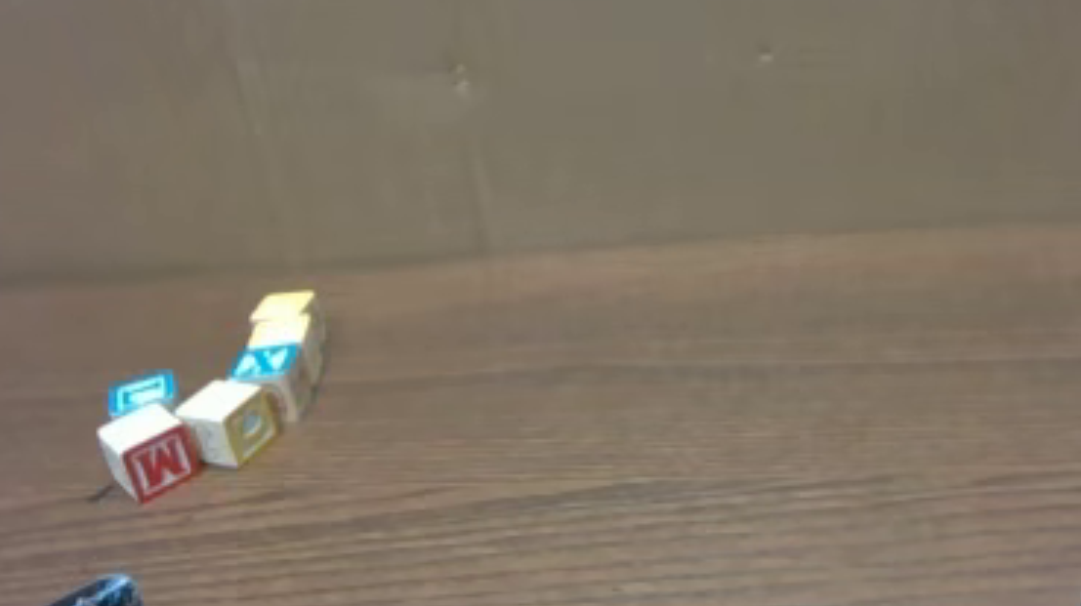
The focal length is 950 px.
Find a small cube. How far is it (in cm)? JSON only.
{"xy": [153, 461], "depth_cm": 43.9}
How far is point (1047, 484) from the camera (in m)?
0.376
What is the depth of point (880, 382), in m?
0.455
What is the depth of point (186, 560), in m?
0.399
